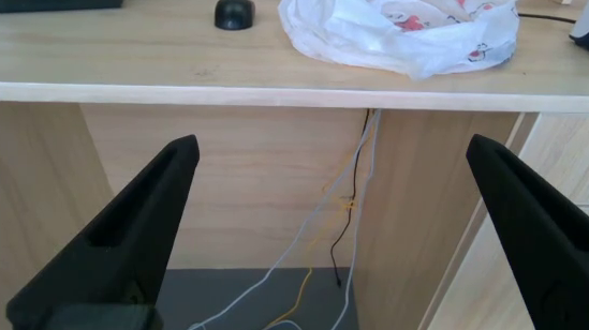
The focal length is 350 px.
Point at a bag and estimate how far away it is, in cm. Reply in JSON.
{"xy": [413, 18], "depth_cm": 47.5}
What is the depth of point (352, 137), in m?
0.88
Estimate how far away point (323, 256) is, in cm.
115.7
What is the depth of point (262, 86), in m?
0.32
